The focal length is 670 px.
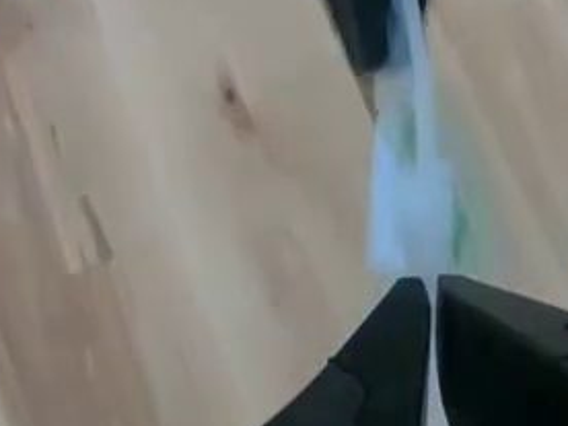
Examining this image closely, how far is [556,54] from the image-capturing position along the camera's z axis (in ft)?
0.88

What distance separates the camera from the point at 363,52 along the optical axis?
0.11 metres

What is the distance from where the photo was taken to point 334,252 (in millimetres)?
262

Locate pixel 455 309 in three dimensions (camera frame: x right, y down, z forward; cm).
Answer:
(2.4, 1.4, 9.2)

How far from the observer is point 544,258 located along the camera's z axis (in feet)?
0.83

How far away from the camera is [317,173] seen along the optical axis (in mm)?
269

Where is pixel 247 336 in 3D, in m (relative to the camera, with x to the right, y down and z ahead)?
(-0.013, 0.047, 0.260)

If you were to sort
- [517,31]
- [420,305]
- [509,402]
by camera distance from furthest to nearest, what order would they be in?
[517,31] → [420,305] → [509,402]

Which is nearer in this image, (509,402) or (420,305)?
(509,402)

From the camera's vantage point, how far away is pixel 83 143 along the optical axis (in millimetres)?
281

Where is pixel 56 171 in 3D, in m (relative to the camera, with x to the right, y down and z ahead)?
(-0.090, -0.017, 0.279)

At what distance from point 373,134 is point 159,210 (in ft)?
0.30

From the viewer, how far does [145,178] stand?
27.5cm

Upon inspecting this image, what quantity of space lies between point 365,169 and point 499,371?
20.0 centimetres

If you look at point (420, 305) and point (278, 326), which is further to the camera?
point (278, 326)

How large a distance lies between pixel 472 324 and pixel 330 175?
0.18m

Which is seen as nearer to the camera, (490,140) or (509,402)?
(509,402)

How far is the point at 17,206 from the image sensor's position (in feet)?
0.91

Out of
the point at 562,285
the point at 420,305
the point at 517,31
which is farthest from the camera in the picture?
the point at 517,31

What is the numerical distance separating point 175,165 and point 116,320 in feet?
0.21

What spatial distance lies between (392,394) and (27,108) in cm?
25.4

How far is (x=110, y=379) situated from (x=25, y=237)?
0.07m

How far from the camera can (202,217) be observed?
0.27 m
